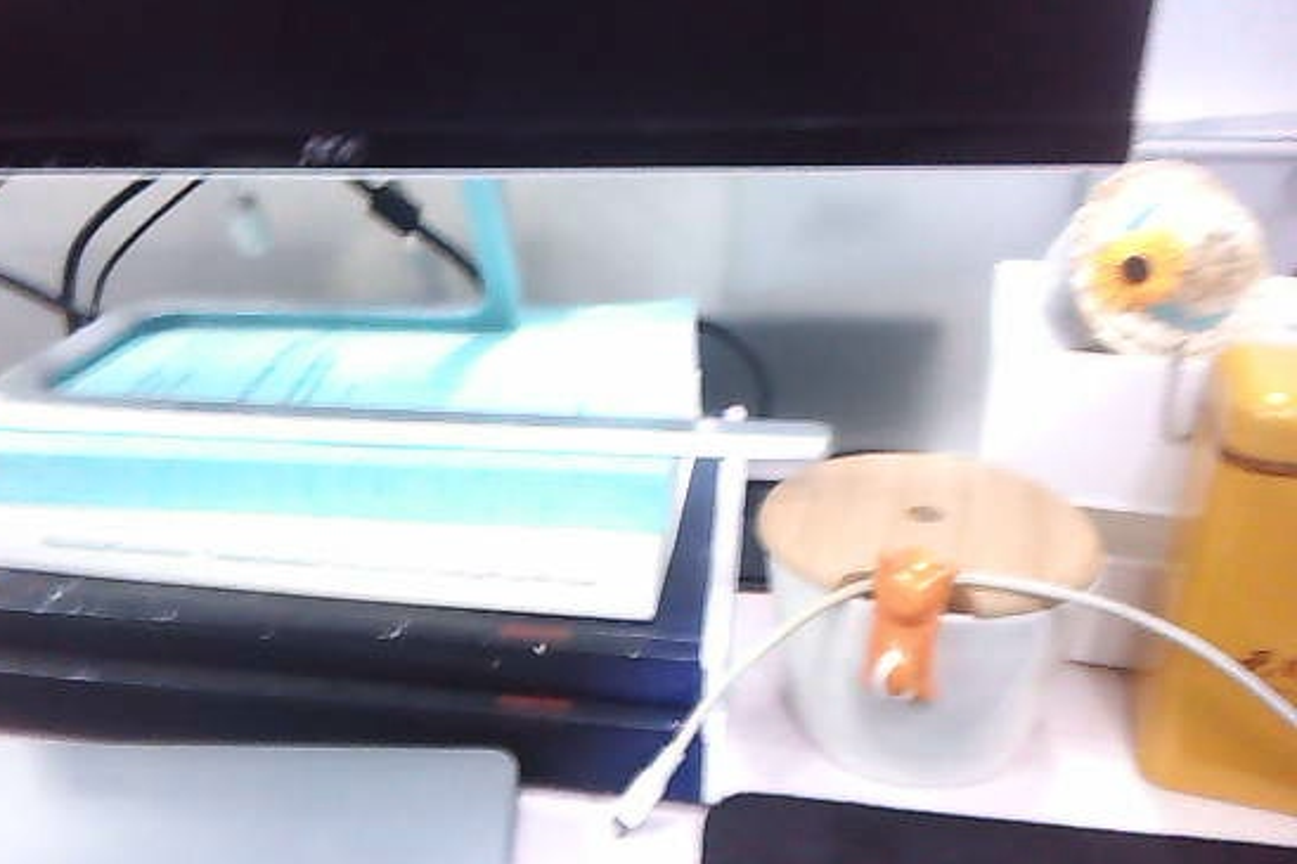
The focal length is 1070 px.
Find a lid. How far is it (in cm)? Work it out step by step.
Location: (978, 517)
Endpoints: (758, 519), (1089, 522)
Apparent size = √((1089 - 758)² + (522 - 519)²) = 331 px
Real size ≈ 10.3 cm
Distance = focal length · real size / apparent size = 1070 · 10.3 / 331 = 33.3 cm
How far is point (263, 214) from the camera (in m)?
0.491
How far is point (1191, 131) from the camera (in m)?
0.514
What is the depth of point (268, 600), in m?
0.378
